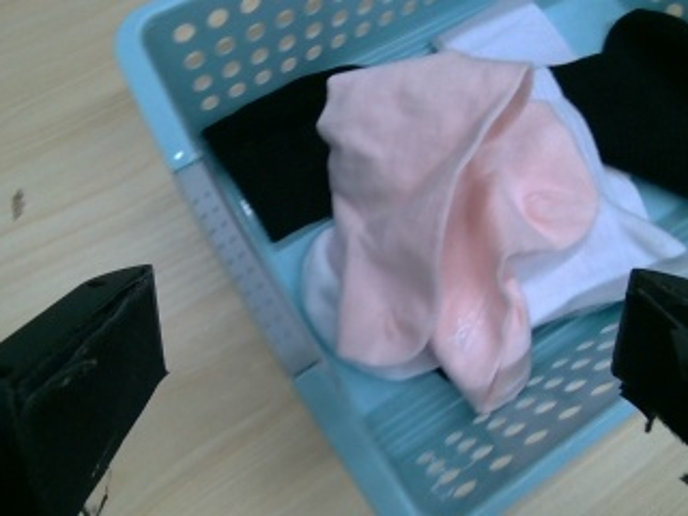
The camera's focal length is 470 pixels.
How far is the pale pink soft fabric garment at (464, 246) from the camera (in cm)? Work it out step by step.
Physical size ≈ 15.7 cm
Edges: (448, 52), (478, 410)
Size in the image = √((478 - 448)² + (410 - 52)²) = 359 px
Distance from the camera = focal length × physical size / size in the image = 470 × 15.7 / 359 = 20.6 cm
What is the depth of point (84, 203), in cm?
23.9
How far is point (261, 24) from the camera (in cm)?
20.6
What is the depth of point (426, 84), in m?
0.200
